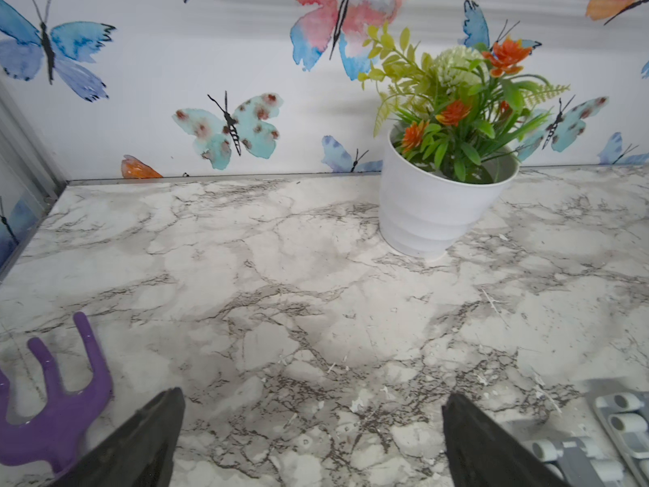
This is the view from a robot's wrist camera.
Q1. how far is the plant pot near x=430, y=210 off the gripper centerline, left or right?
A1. 11.9 centimetres right

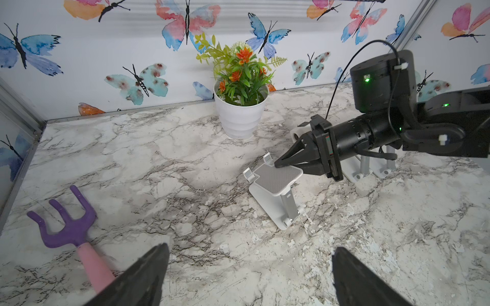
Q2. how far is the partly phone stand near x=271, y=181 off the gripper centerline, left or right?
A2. 4.0 centimetres right

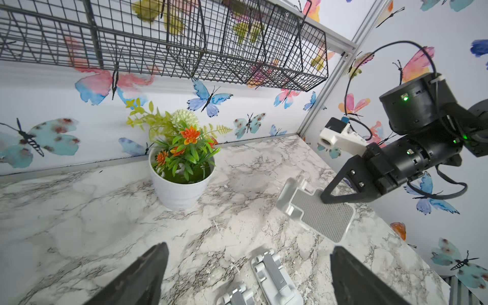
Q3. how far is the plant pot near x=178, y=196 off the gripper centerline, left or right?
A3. 13.1 centimetres left

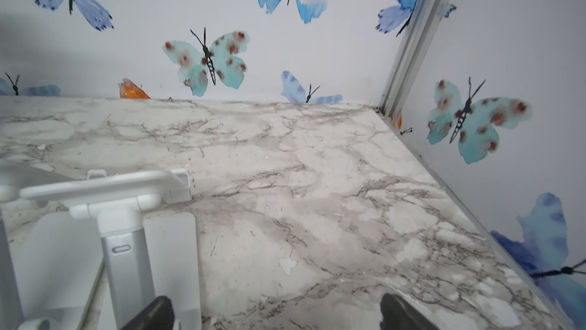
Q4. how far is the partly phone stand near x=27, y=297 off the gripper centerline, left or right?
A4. 18.0 centimetres left

